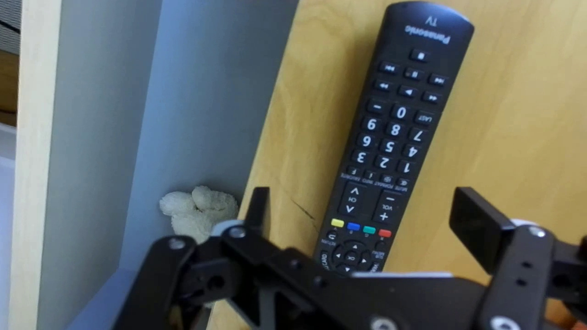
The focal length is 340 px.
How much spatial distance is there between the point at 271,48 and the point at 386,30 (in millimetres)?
269

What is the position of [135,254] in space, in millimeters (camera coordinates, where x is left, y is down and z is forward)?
(254, 140, 535)

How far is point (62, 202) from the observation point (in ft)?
1.089

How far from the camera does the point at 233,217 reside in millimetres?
483

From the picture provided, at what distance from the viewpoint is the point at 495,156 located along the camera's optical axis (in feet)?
0.761

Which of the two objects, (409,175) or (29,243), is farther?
(29,243)

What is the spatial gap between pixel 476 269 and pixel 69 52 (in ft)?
1.201

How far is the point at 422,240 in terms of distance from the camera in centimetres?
25.3

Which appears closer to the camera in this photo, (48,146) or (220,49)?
(48,146)

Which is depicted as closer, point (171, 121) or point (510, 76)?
point (510, 76)

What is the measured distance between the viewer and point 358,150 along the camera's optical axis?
0.204 metres

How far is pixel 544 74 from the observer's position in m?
0.214

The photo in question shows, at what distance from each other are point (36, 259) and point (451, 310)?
38.0 centimetres

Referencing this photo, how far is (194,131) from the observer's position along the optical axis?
1.538 ft

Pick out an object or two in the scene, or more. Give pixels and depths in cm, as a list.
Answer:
- remote [390,137]: 20.2 cm

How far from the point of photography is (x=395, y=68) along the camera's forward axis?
0.615 ft

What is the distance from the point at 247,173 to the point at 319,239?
27.8 centimetres

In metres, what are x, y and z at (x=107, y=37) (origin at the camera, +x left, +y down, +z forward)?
(0.179, -0.123, 0.321)
